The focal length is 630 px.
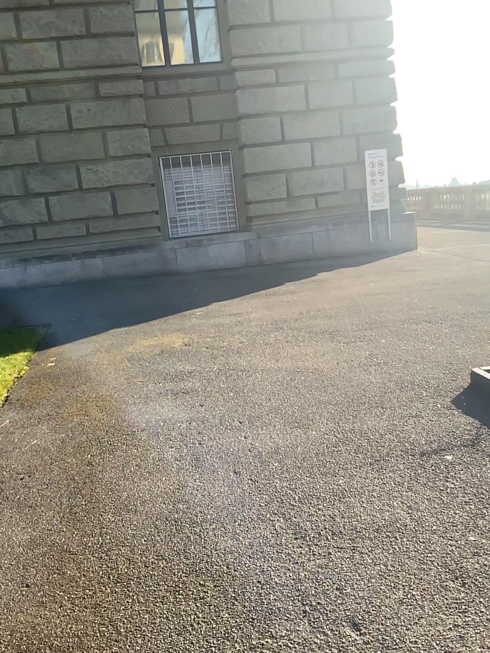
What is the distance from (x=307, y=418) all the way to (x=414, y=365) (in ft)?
3.91

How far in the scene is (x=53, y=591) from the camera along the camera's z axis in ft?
7.90

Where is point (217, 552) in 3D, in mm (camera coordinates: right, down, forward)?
(-109, 911, 2555)

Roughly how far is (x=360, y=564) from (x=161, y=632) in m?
0.77

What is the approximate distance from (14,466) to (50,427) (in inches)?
21.3

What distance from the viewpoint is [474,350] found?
4824mm

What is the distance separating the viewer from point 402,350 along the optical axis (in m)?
4.96

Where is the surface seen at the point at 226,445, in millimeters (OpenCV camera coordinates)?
(-102, 665, 3534)

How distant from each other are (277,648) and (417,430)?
177 centimetres

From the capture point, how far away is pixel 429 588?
224cm

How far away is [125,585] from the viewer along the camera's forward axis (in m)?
2.40

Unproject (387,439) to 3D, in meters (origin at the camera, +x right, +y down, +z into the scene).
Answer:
(0.77, 0.61, 3.43)

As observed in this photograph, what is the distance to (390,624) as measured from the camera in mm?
2080

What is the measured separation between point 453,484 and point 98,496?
1.68 metres

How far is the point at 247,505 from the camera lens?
9.49 ft

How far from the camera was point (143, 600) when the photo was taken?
2.31 m

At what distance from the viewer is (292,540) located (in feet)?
8.49
